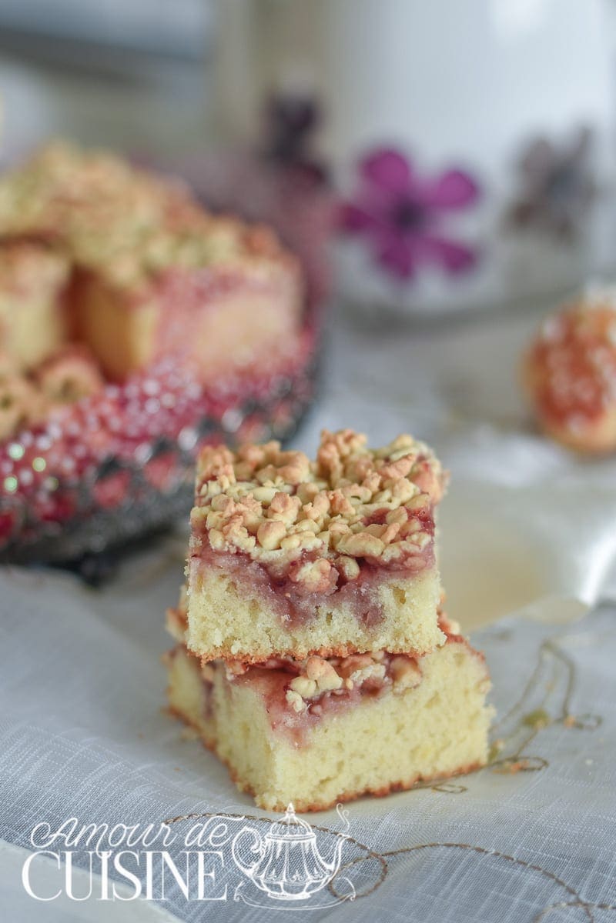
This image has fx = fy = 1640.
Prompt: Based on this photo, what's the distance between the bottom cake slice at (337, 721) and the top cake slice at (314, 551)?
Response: 4.0 cm

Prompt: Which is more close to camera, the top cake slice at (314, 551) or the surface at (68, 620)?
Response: the top cake slice at (314, 551)

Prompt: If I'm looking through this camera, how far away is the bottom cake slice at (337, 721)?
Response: 37.0 cm

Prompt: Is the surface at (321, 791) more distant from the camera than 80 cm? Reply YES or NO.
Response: NO

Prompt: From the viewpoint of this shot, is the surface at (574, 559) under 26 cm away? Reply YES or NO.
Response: NO

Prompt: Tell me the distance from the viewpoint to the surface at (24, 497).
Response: 44.1 cm

